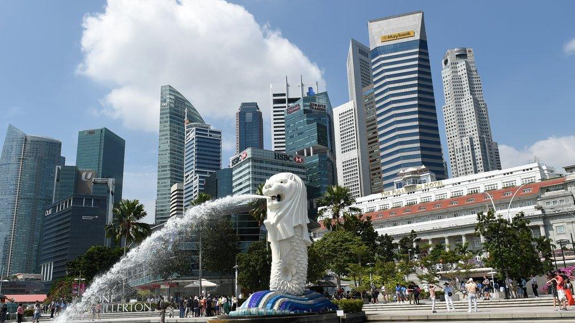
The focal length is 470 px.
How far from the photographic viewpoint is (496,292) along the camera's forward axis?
3616cm

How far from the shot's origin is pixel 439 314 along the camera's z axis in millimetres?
22875

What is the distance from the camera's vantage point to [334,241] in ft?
167

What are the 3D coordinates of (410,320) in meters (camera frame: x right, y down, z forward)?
(5.96, 7.72, 22.61)

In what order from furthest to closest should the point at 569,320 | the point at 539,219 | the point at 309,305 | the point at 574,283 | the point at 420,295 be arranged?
the point at 539,219, the point at 420,295, the point at 574,283, the point at 309,305, the point at 569,320

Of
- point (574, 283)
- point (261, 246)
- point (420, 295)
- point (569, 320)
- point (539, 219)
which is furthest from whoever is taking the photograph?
point (539, 219)

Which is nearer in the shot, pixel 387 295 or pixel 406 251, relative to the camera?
pixel 387 295

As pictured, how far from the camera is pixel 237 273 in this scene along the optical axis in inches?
2151

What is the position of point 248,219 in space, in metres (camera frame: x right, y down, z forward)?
(-6.45, 9.66, 77.94)

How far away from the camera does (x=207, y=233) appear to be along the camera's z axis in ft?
202

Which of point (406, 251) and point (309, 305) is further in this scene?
point (406, 251)

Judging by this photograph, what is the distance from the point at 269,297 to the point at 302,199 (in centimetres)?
531

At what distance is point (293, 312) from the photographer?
20.8 m

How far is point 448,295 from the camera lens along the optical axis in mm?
24375

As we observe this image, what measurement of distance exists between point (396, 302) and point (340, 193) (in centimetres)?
1974

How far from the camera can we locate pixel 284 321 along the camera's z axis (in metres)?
19.5

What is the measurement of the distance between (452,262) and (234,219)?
44.5m

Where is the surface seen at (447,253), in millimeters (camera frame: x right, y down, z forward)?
(13279, 7630, 38688)

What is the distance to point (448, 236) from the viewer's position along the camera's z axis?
73.4 metres

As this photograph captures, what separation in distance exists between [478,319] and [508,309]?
457cm

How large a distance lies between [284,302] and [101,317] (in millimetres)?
20634

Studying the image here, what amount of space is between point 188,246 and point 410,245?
31.6 metres

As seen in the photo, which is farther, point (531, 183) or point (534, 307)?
point (531, 183)
